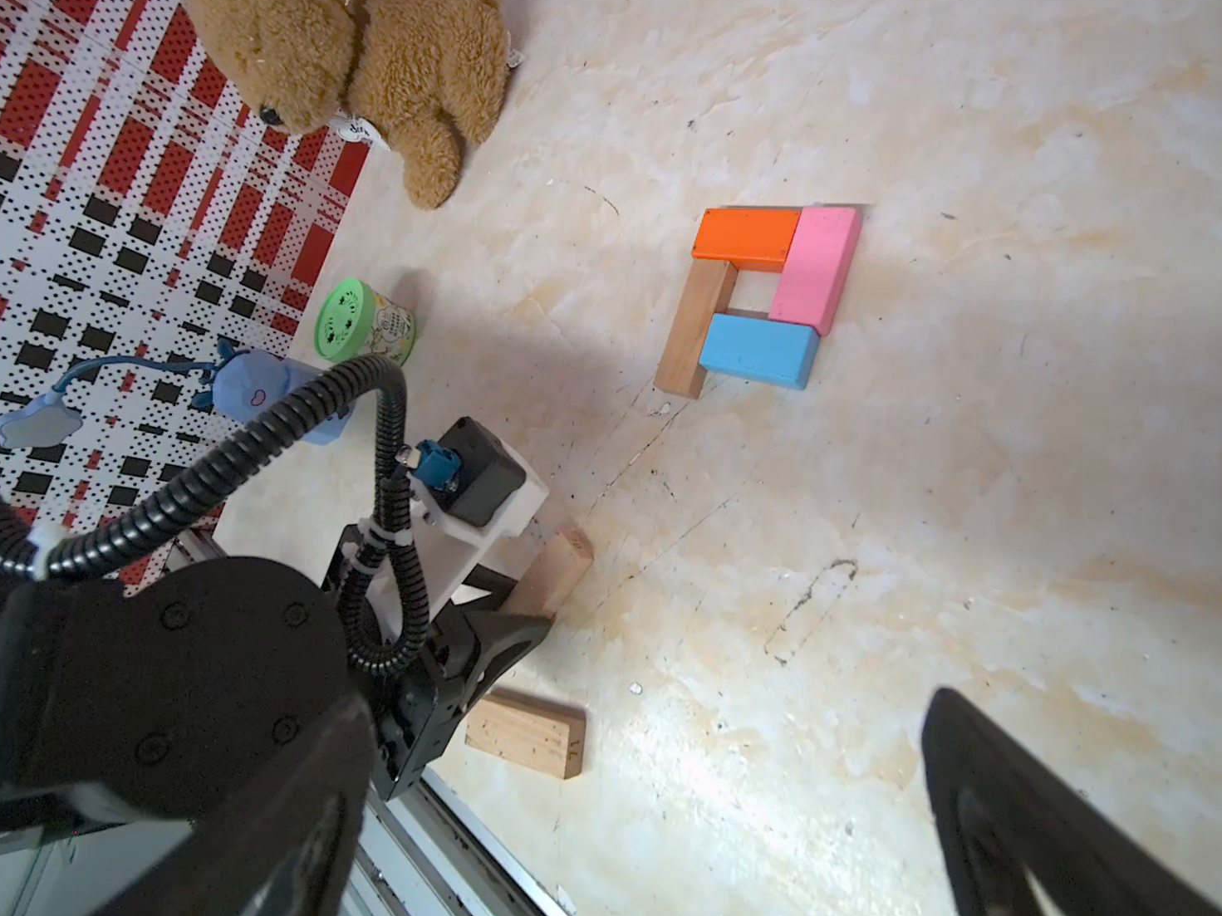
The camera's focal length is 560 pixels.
Q1. What is the longest measurement of the pink block at (x=826, y=227)?
A1. 2.4 inches

Q2. Report the longest visible dimension of the blue block at (x=766, y=351).
A2. 2.3 inches

Q3. More than 2 inches wide: is that true of the pink block at (x=826, y=227)? Write 1 for yes and 0 for no.
A3. 0

Q4. Would a 0.76 inches slot accommodate the blue block at (x=766, y=351) widthwise? Write 1 for yes and 0 for no.
A4. 0

Q5. Give me the depth of the orange block at (x=743, y=237).
A5. 12.4 inches

